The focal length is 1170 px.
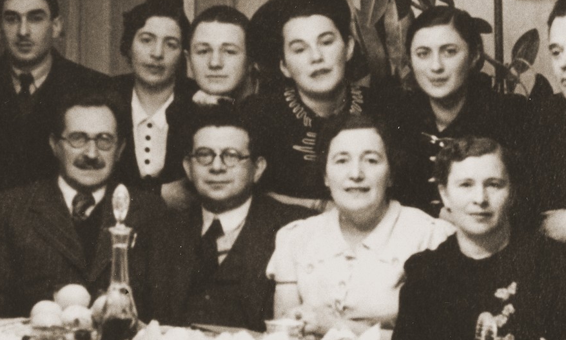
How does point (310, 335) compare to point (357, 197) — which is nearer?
point (310, 335)

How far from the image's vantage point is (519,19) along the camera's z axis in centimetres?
385

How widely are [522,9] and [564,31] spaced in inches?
6.0

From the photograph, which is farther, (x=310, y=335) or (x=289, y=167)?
(x=289, y=167)

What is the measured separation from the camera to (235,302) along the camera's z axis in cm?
409

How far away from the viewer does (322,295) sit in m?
4.02

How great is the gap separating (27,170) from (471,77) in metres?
1.65

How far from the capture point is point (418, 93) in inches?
156

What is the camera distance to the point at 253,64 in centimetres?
418

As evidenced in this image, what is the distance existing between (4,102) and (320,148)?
1.23 metres

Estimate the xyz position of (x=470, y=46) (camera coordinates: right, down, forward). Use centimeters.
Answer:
(62, -41, 391)

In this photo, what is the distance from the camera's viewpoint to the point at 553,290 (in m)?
3.78

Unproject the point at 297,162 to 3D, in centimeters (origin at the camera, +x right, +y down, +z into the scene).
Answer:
(5, -2, 410)

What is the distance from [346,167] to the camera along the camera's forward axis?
3.98 metres

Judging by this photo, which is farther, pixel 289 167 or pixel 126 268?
pixel 289 167

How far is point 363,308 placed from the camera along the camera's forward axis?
3948 mm

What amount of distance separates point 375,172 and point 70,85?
1211 millimetres

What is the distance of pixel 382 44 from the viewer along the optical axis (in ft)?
13.2

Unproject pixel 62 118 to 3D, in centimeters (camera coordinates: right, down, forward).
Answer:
(-82, -19, 429)

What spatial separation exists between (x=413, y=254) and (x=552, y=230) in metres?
0.45

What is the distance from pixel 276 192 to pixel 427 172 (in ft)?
1.78
